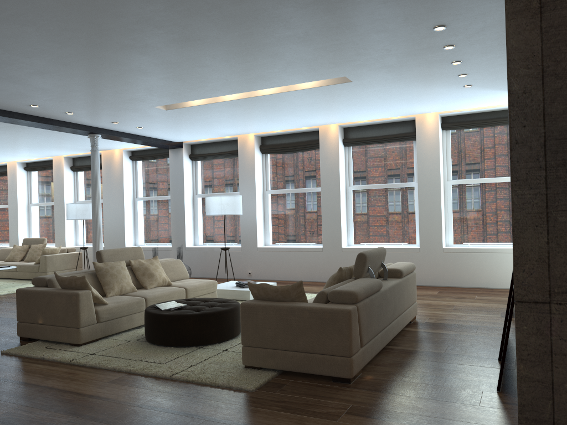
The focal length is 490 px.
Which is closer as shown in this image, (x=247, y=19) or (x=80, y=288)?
(x=247, y=19)

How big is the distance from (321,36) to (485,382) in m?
3.30

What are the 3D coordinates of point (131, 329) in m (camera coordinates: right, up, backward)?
(-1.81, -1.39, -5.84)

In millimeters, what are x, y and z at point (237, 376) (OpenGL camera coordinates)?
(-375, -1345, -4035)

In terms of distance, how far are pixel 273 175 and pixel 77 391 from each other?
7.04 meters

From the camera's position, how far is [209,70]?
558 cm

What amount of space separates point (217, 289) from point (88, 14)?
4781 millimetres

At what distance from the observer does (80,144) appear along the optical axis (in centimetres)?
1064

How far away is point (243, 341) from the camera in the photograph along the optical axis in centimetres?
422

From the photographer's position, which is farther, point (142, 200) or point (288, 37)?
point (142, 200)

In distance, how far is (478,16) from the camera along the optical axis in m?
4.24

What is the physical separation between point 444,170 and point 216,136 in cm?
459

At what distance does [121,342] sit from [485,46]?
4901mm

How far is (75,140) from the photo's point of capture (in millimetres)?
10185

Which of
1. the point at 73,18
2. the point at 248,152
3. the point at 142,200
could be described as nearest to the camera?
the point at 73,18

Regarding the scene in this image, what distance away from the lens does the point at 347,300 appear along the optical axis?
4.00 meters

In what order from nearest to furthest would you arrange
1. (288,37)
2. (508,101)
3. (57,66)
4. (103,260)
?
1. (508,101)
2. (288,37)
3. (57,66)
4. (103,260)

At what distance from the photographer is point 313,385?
381 centimetres

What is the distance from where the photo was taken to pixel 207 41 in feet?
15.3

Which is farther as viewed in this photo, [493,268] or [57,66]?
[493,268]

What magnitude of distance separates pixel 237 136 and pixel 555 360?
9.19 metres

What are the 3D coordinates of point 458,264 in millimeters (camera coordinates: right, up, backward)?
(2989, -886, -8401)

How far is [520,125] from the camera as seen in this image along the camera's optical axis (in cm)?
161
